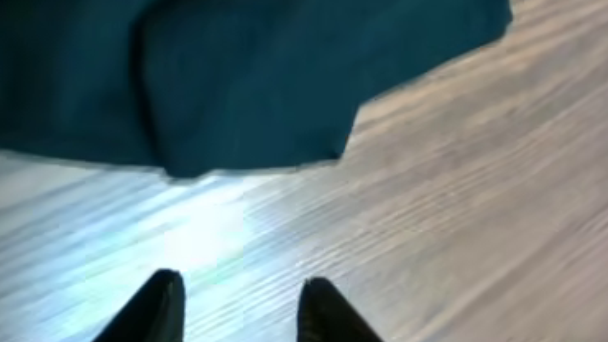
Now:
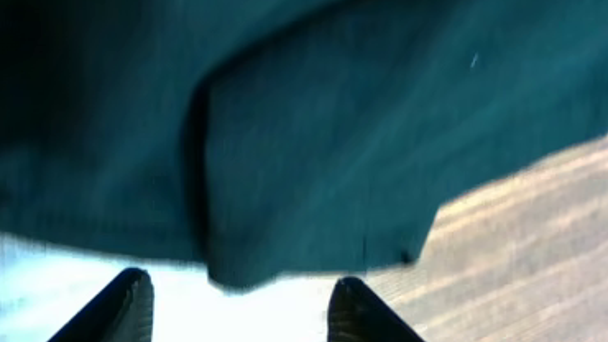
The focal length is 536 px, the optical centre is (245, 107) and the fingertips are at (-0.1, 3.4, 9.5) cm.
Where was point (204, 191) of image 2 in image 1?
[148, 108]
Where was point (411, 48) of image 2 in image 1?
out of view
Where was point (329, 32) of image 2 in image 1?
out of view
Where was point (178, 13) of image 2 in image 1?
out of view
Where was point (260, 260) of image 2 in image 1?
[199, 156]
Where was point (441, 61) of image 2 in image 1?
out of view
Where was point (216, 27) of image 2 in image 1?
out of view
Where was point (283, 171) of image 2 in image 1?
[208, 84]
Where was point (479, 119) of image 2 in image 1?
[377, 32]
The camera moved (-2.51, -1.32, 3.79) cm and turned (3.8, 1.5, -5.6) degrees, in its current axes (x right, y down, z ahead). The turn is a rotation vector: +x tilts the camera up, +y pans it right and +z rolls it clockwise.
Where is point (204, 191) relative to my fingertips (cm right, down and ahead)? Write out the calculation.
In image 1: (148, 108)
Lens distortion: small
Without the rotation = (148, 108) rotated by (-3.8, -1.5, 5.6) degrees = (132, 133)
Disparity in x = 132 - 204 = -72 px
Pixels from centre = 132 - 245 = -113 px
Depth = (focal length × move right - pixels from centre × move ahead) / disparity = (536 × (-2.51) - (-113) × 3.79) / (-72) = (-1345.36 - (-428.27)) / (-72) = -917.09 / (-72) = 12.7 cm
Right of the camera = (x - centre x) × depth / focal length = (204 - 245) × 12.7 / 536 = -1.0 cm
Down from the camera = (y - centre y) × depth / focal length = (191 - 107) × 12.7 / 536 = 2.0 cm
From the fingertips = (right, down, depth) - fingertips = (-1.0, 2.0, 12.7) - (-0.1, 3.4, 9.5) = (-0.9, -1.4, 3.2) cm
If I closed now, would that point be between the fingertips? no
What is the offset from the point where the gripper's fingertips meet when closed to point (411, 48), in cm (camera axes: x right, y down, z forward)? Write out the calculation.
In image 1: out of view, so can't triangulate
Depth ≈ 13.7 cm
Right of the camera = (x - centre x) × depth / focal length = (411 - 245) × 13.7 / 536 = 4.2 cm
Down from the camera = (y - centre y) × depth / focal length = (48 - 107) × 13.7 / 536 = -1.5 cm
From the fingertips = (right, down, depth) - fingertips = (4.2, -1.5, 13.7) - (-0.1, 3.4, 9.5) = (4.3, -4.9, 4.2) cm
If I closed now, would that point be between the fingertips? no
